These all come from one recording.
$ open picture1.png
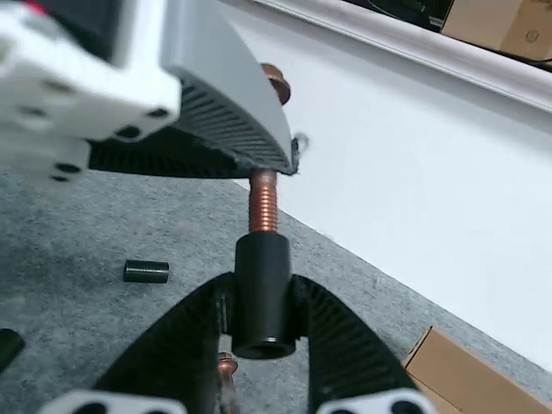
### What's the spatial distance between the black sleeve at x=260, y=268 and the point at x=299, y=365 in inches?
8.2

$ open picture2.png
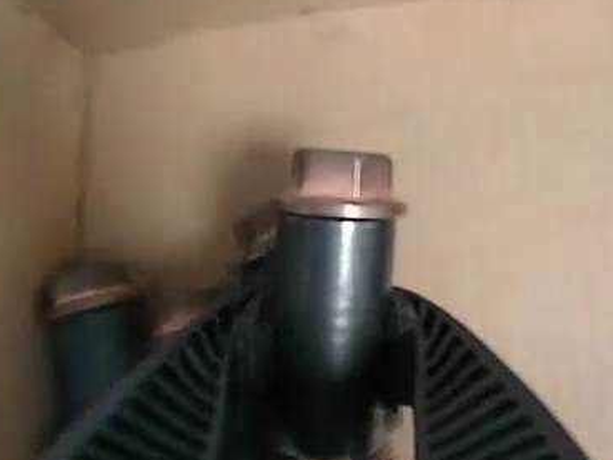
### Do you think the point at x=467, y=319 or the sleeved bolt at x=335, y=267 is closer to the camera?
sleeved bolt at x=335, y=267

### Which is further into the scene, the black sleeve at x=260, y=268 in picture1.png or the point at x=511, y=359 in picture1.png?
point at x=511, y=359 in picture1.png

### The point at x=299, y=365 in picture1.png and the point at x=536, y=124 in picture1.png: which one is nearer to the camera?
point at x=299, y=365 in picture1.png

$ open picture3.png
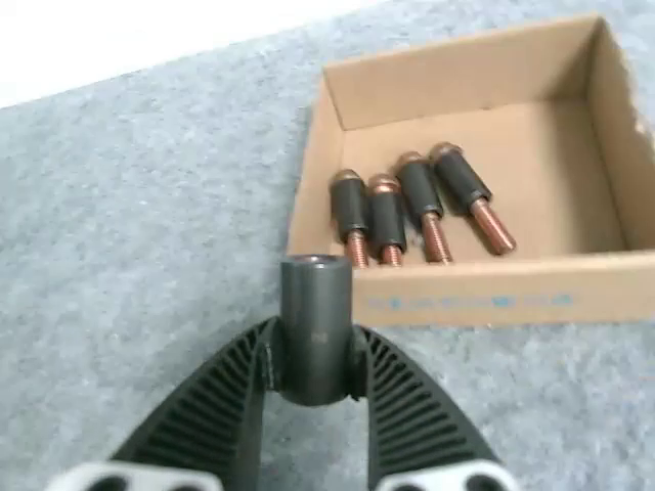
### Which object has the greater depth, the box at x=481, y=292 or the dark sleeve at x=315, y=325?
box

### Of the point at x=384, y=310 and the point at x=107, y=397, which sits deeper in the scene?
point at x=107, y=397

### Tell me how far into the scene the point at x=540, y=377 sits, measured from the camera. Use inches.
7.6

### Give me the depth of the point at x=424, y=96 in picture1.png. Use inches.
17.0

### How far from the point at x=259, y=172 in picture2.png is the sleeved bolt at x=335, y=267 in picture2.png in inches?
2.0

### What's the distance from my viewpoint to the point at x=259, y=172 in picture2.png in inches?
6.4

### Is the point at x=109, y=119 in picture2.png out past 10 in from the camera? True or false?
False

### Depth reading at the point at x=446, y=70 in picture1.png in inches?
16.0

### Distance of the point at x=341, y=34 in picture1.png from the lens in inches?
18.1

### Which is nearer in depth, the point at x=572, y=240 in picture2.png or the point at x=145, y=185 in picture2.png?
point at x=572, y=240 in picture2.png

